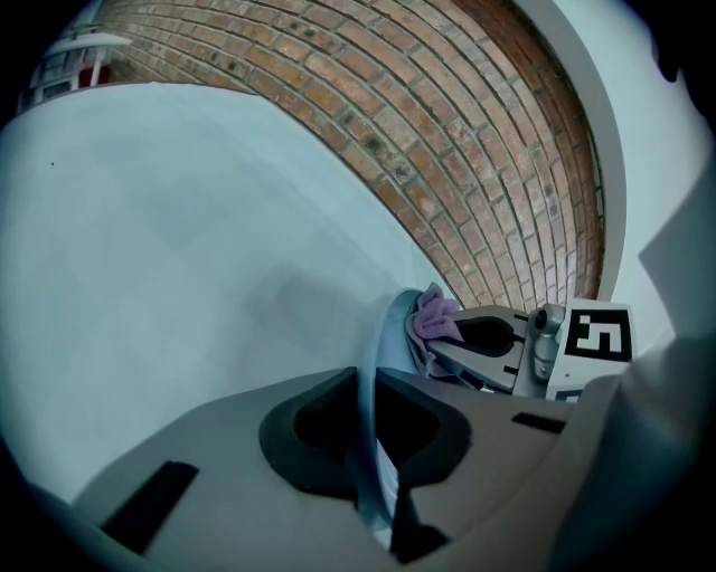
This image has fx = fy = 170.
Prompt: Which is closer to the camera if you compare pixel 326,194 and pixel 496,178?
Response: pixel 326,194

Prompt: What's the range from the camera to pixel 360,227, in centimetres? A rough figure will do.
Response: 24cm

Prompt: Give me the difference in range between pixel 373,172 and pixel 228,200, the first being farther. Answer in centimetres. A rough figure will do.
Response: 27cm

Prompt: How far does the camera sit from pixel 305,151, in centimetres? A rough figure will do.
Response: 24cm

Prompt: Depth of pixel 424,363 from the viewer, in centimetres? A rough figure will do.
Response: 16cm

Prompt: distance from pixel 305,151 to pixel 373,172, in centimetres? A rough figure will do.
Response: 19cm

